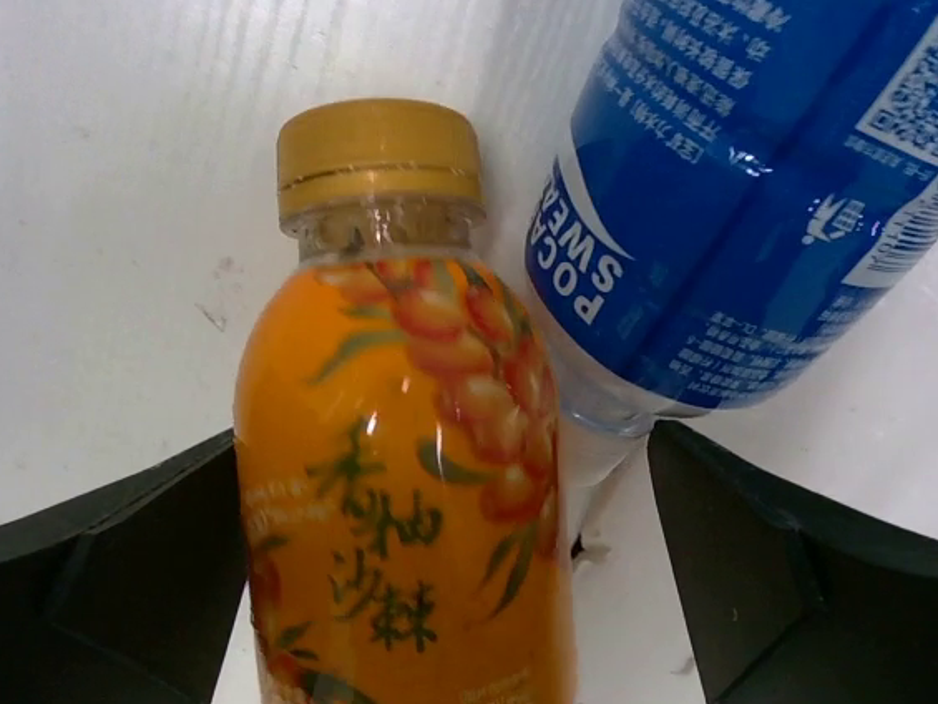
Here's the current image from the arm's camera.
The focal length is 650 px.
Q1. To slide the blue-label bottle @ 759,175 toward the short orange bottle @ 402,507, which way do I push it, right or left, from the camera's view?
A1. Left.

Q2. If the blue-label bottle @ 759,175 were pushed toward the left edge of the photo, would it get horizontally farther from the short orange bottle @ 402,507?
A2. No.

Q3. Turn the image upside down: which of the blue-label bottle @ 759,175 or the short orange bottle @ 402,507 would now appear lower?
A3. The blue-label bottle.

